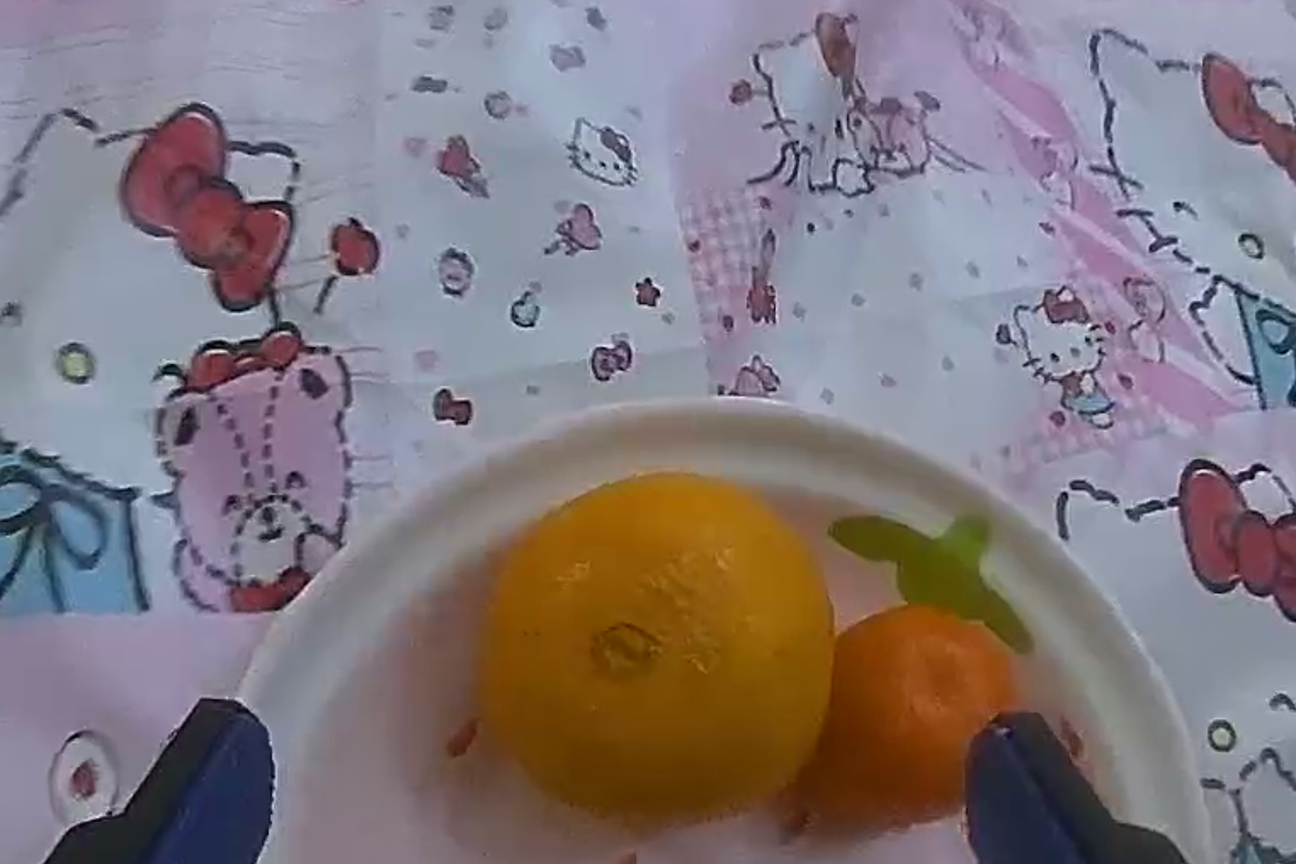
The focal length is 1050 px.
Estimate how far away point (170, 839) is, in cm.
8.4
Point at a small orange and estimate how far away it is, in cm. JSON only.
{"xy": [915, 691], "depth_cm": 18.6}
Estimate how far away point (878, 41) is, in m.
0.282
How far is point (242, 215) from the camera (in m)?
0.229
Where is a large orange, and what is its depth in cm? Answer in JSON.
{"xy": [660, 623], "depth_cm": 16.5}
